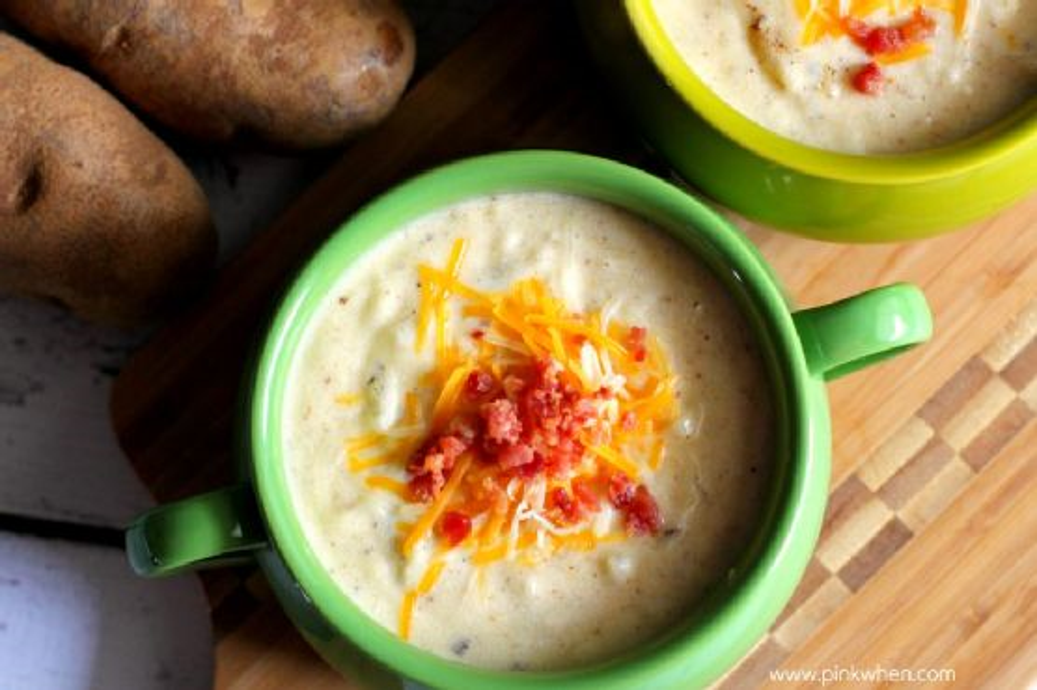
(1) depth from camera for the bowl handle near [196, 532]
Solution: 20.2 in
